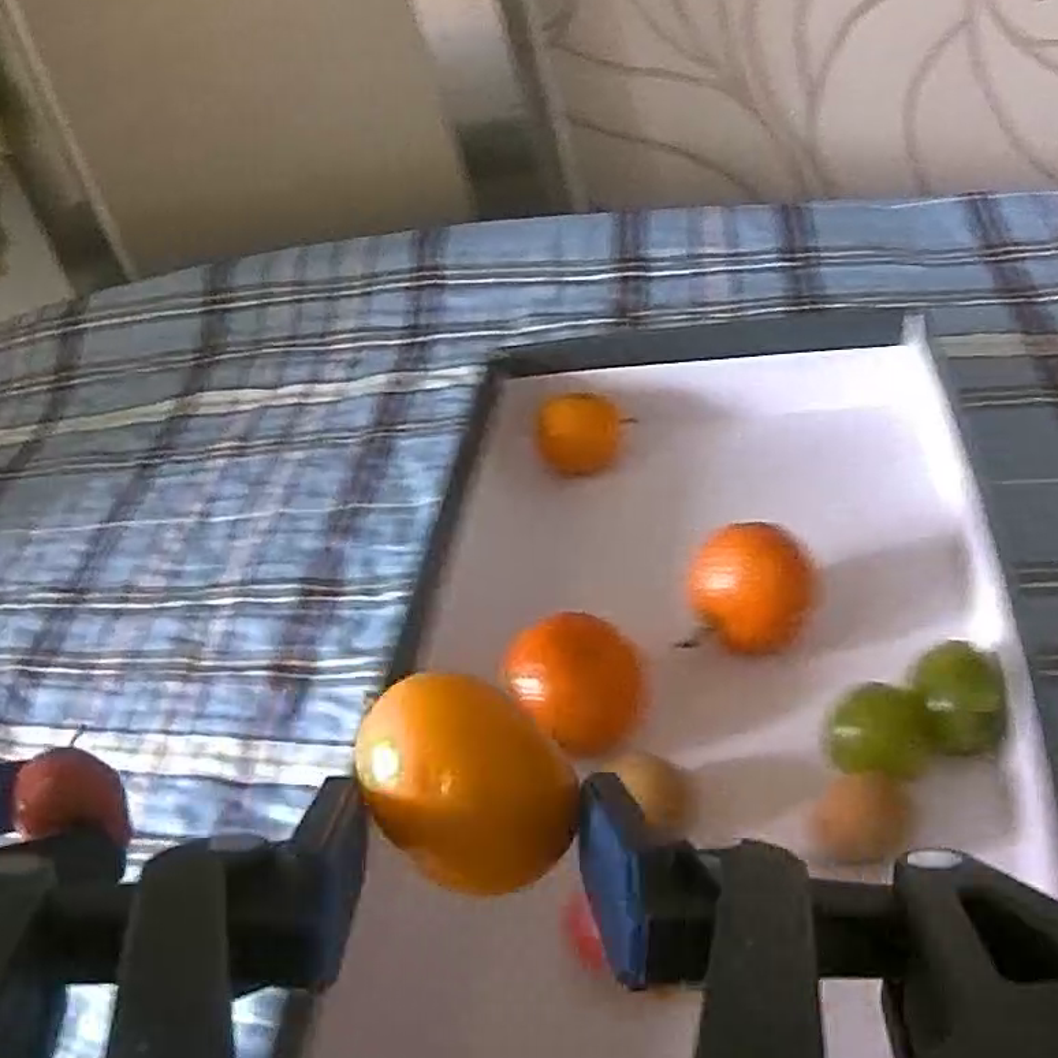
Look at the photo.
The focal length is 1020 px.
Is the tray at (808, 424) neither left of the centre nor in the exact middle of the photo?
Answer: yes
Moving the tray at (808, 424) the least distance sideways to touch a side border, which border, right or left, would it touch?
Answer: right
